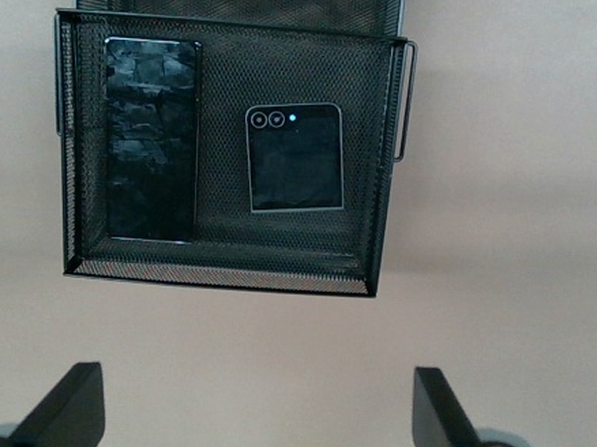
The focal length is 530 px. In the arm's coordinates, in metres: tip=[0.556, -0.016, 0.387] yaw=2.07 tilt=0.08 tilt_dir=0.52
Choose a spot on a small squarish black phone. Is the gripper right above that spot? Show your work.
Small squarish black phone: at (292, 138)
Spot straight below the gripper: (281, 179)
Offset right in the picture ≈ 0.010 m
Offset up in the picture ≈ 0.040 m
Picture right, in the arm's axes = (cos(yaw), sin(yaw)) = (cos(2.07), sin(2.07)) = (-0.479, 0.878)
Picture up, in the arm's axes = (-sin(yaw), cos(yaw)) = (-0.878, -0.479)
Move = offset right * picture right + offset up * picture up = 0.010 * (-0.479, 0.878) + 0.040 * (-0.878, -0.479) = (-0.040, -0.010) m
Target = tip + move = (0.556, -0.016) + (-0.040, -0.010) = (0.516, -0.026) m
Length of the move = sqrt((-0.040)^2 + (-0.010)^2) = 0.041 m
Lined up (within 0.02 m)? 0.041 >= 0.02, so no
